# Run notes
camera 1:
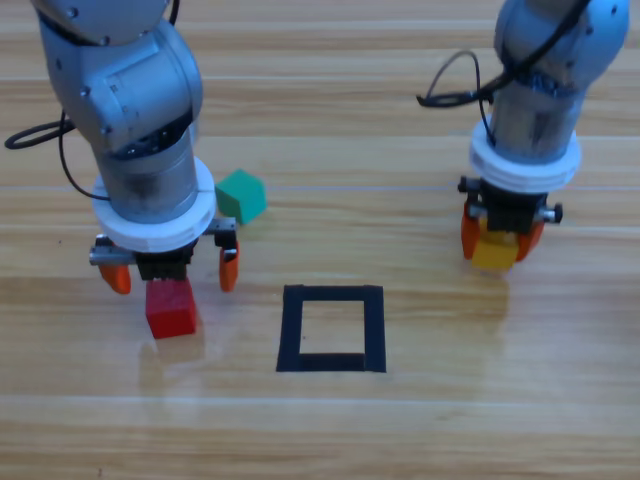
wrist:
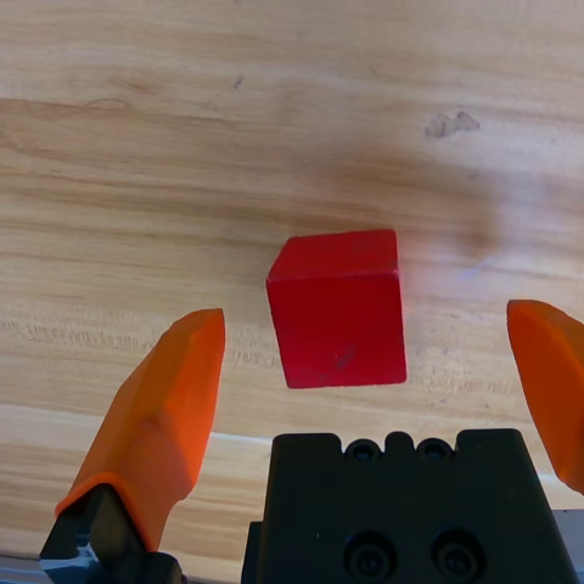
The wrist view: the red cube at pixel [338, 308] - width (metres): 0.040
